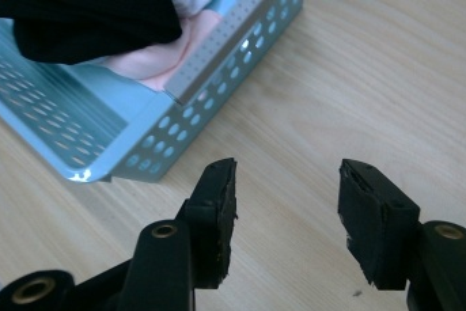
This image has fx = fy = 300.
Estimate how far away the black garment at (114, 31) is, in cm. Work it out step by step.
Real size ~ 13.0 cm
Opposite edges: (14, 31), (181, 31)
Apparent size = 181 - 14 = 167 px
Distance from the camera = focal length * real size / apparent size = 300 * 13.0 / 167 = 23.4 cm
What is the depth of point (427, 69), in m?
0.223
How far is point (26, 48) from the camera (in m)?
0.225
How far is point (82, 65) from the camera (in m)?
0.259
